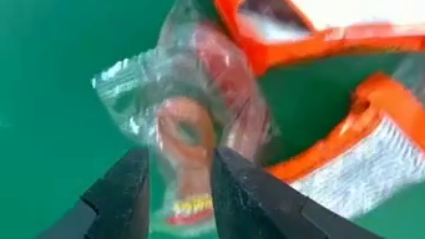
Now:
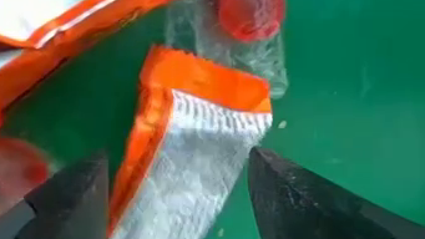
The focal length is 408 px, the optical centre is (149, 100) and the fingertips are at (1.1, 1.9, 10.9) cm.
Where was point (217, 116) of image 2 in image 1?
[406, 145]
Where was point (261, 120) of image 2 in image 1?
out of view
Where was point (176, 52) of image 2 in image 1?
[399, 87]
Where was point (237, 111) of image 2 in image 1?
[420, 149]
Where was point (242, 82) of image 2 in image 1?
out of view
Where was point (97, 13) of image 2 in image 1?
[377, 38]
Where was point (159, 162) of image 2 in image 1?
[352, 153]
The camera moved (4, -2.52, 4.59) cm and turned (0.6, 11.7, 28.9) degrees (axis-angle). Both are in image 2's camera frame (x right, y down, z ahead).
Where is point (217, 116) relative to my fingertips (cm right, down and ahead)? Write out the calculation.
Same point in image 1: (406, 145)
Lens distortion: small
Corrected for the turn = (406, 145) rotated by (-0.6, -11.7, -28.9) degrees = (296, 47)
Shift in x = 296 - 217 = 79 px
Pixels from centre = 296 - 149 = 147 px
Depth = (focal length · move right - pixels from centre · move ahead) / shift = (408 · 4 - 147 · 4.59) / 79 = (1632 - 674.73) / 79 = 957.27 / 79 = 12.1 cm
Right of the camera = (x - centre x) · depth / focal length = (217 - 149) · 12.1 / 408 = 2.0 cm
Down from the camera = (y - centre y) · depth / focal length = (116 - 100) · 12.1 / 408 = 0.5 cm
From the fingertips = (right, down, depth) - fingertips = (2.0, 0.5, 12.1) - (1.1, 1.9, 10.9) = (0.9, -1.4, 1.2) cm
Is that point where the fingertips would close? no
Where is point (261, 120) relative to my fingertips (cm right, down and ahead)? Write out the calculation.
Same point in image 1: out of view, so can't triangulate
Depth by eye ≈ 11.7 cm
Right of the camera = (x - centre x) · depth / focal length = (261 - 149) · 11.7 / 408 = 3.2 cm
Down from the camera = (y - centre y) · depth / focal length = (120 - 100) · 11.7 / 408 = 0.6 cm
From the fingertips = (right, down, depth) - fingertips = (3.2, 0.6, 11.7) - (1.1, 1.9, 10.9) = (2.1, -1.3, 0.8) cm
Is that point where the fingertips would close? maybe
